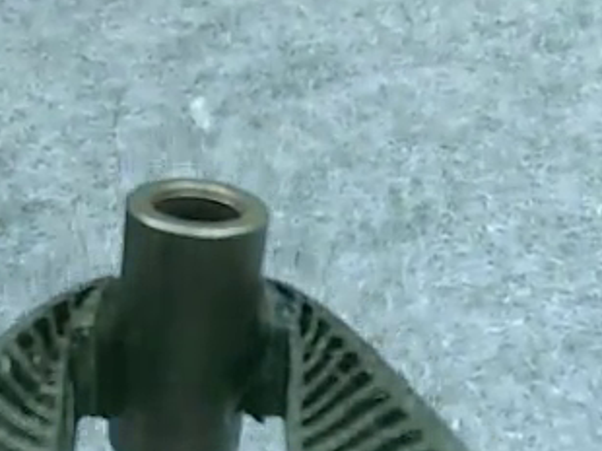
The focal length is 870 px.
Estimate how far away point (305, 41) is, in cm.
22.9
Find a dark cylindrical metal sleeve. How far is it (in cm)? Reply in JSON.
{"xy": [189, 312], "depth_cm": 10.4}
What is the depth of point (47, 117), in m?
0.223
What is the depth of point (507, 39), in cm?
22.9
